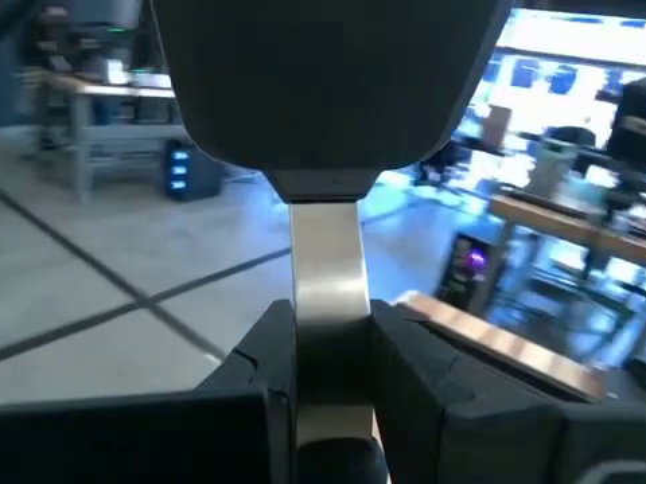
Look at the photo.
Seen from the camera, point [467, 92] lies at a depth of 8.6 centimetres.
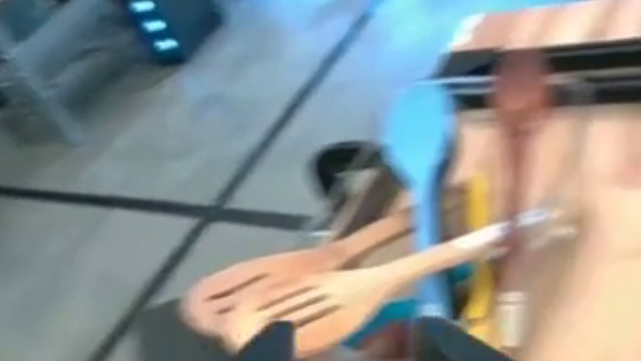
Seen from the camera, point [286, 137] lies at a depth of 252.7 centimetres.
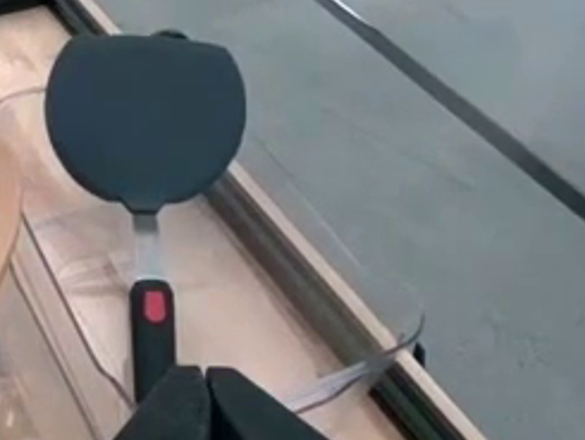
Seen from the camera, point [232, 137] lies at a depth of 51.2 centimetres.
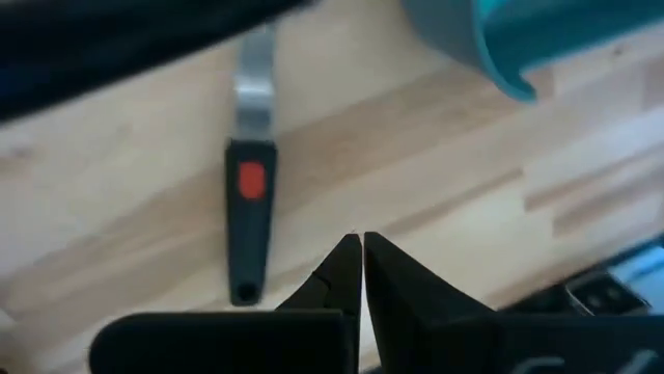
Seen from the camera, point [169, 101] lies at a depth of 17.5 centimetres.
